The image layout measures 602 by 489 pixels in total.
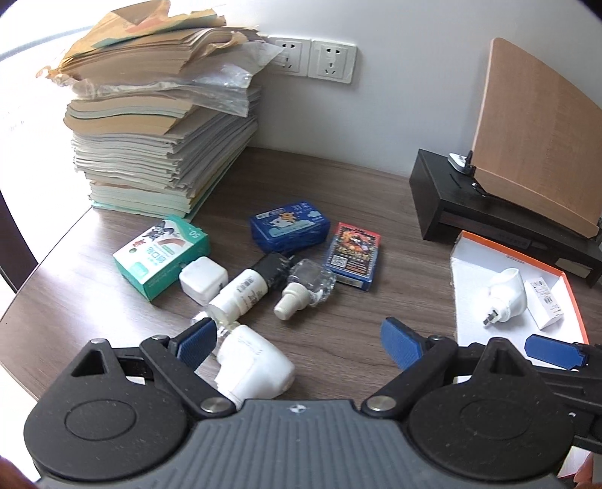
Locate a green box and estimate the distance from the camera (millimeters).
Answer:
(161, 255), 287 millimeters

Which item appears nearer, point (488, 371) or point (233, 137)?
point (488, 371)

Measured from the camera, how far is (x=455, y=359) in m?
0.087

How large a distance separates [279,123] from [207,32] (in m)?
0.324

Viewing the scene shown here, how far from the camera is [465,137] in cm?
46.7

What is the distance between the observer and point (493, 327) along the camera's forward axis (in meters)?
0.295

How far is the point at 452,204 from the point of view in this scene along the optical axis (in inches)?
14.03

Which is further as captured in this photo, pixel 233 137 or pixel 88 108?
pixel 233 137

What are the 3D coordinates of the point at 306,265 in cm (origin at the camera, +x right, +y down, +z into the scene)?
(0.6, 0.9, 30.7)

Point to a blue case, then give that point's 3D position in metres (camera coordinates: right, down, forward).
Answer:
(290, 225), at (-0.012, -0.039, 0.344)

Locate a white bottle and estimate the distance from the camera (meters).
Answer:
(240, 293), 0.266 meters

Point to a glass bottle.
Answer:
(301, 285)

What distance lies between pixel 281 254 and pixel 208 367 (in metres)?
0.163

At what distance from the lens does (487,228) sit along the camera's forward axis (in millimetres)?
425

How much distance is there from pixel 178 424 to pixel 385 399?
0.051 m

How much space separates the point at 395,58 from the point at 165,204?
1.554 ft

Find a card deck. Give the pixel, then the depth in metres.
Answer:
(353, 255), 0.338 metres

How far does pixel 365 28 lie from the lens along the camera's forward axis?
378 millimetres

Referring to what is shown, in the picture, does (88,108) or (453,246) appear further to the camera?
(453,246)

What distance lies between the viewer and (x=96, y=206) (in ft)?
1.244

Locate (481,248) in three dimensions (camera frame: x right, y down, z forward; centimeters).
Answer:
(26.8, -1.3, 35.5)

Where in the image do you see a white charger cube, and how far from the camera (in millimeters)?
(203, 279), 276 millimeters

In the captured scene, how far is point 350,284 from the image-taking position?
324 millimetres
